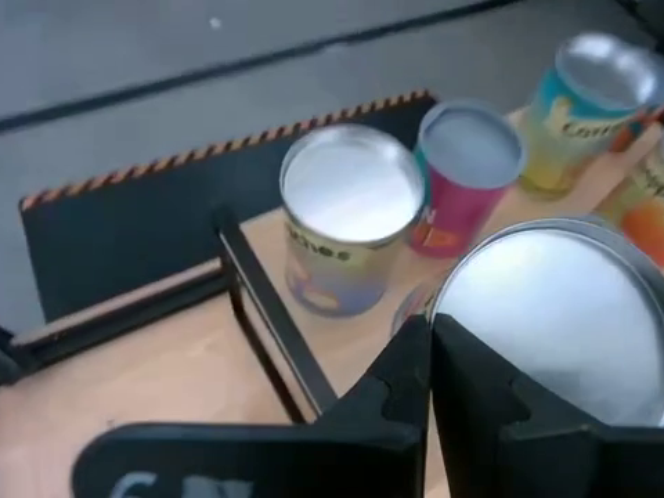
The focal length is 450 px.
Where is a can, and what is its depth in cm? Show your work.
Position in the image: (350, 180)
Edge pixels: (285, 220), (414, 220)
Size in pixels = 414 - 285 = 129 px
True size: about 5.9 cm
Distance from the camera = focal length * true size / size in pixels = 450 * 5.9 / 129 = 20.6 cm
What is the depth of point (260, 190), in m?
1.477
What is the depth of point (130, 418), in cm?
36.2
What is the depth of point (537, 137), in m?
0.316
